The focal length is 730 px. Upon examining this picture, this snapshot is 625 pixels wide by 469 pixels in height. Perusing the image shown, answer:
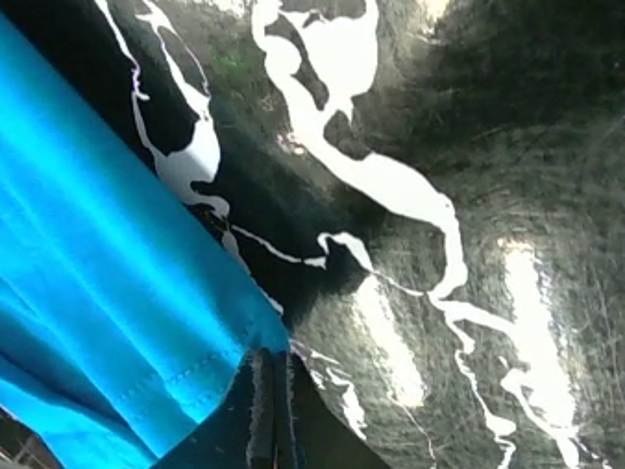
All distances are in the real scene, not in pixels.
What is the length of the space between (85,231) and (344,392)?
0.08 meters

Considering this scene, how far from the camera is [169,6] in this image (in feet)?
0.41

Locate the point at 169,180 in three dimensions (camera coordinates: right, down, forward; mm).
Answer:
(-31, -12, 157)

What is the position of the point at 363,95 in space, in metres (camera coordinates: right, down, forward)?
(0.008, -0.023, 0.121)

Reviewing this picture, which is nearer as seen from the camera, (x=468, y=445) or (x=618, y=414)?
(x=618, y=414)

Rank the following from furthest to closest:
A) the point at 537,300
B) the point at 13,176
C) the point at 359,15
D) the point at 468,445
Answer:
the point at 468,445 → the point at 13,176 → the point at 537,300 → the point at 359,15

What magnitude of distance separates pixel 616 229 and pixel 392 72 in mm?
44

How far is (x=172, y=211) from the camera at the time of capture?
15.2 centimetres

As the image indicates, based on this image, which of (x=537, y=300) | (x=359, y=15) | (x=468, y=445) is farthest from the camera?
(x=468, y=445)

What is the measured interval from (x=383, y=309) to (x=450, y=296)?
0.02m

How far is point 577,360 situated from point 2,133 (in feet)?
0.41

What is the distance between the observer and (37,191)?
15.8 centimetres

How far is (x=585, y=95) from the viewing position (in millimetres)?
106

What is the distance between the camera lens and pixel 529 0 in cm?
10.0

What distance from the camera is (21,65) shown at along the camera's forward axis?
139mm

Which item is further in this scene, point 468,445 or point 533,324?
point 468,445

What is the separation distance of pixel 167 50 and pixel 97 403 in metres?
0.15

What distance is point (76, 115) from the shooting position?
0.470ft

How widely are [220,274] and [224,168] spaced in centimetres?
2.3

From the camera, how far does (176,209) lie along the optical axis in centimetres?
15.2

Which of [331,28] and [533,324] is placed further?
[533,324]

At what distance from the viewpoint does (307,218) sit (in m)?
0.15

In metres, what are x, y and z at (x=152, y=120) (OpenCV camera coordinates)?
(-0.032, -0.023, 0.147)
